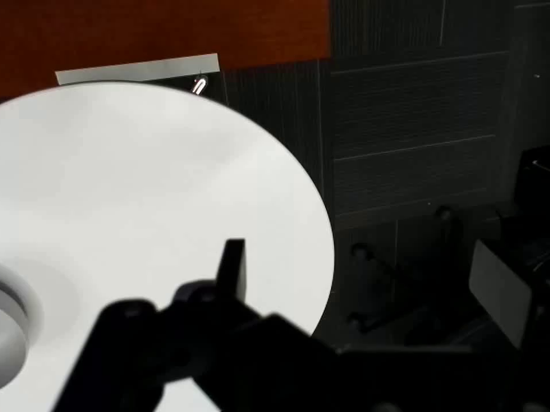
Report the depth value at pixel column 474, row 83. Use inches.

About 77 inches.

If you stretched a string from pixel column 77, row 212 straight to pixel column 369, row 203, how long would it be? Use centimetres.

About 174 centimetres.

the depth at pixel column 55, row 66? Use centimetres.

About 117 centimetres.

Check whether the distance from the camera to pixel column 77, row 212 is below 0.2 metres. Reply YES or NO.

NO.

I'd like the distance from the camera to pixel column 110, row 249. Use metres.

About 0.58 metres.

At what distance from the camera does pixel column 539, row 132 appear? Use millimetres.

About 2151 millimetres.

